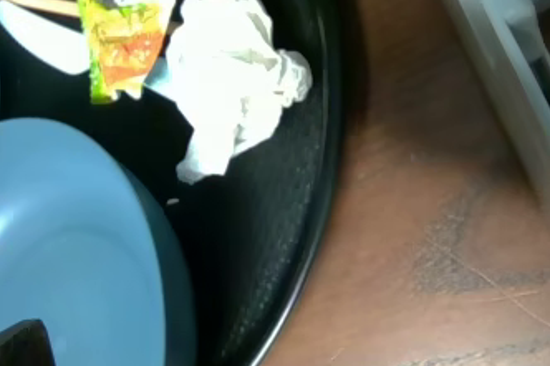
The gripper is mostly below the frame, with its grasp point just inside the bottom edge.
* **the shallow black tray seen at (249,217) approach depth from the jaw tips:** 13.4cm.
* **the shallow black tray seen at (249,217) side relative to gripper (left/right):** Left.
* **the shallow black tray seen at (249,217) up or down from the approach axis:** Down.
